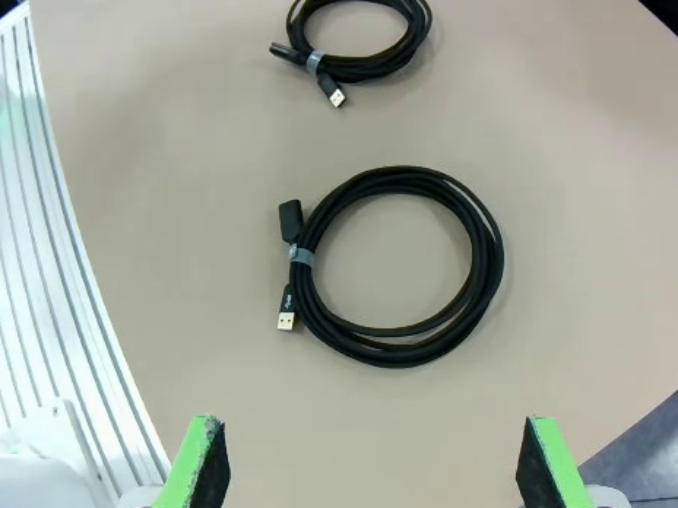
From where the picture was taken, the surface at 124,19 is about 54 centimetres away.
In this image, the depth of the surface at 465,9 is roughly 47 centimetres.
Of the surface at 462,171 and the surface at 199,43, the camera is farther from the surface at 199,43.
